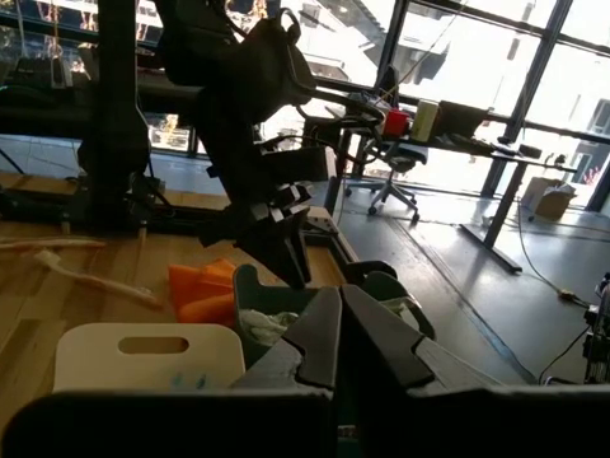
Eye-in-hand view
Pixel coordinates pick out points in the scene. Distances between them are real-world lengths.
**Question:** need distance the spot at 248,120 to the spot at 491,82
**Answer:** 4.15 meters.

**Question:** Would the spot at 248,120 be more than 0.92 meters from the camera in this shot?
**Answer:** No.

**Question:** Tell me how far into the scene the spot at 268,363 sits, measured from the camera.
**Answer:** 0.07 meters.

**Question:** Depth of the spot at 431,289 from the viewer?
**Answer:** 2.44 meters.

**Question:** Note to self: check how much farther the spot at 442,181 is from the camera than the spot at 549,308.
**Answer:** 1.53 meters.

